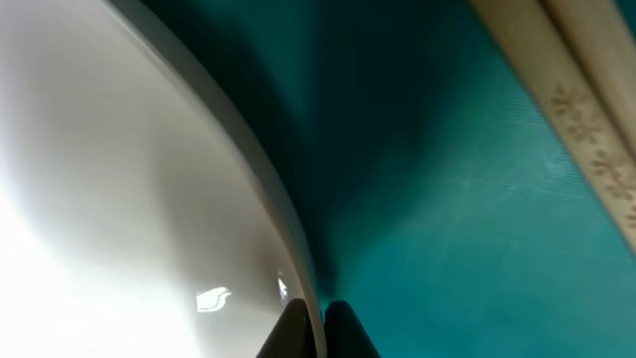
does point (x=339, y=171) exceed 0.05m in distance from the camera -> Yes
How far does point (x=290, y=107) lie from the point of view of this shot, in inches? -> About 3.1in
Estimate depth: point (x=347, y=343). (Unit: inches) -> About 2.9in
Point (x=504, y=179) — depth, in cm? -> About 8.1cm
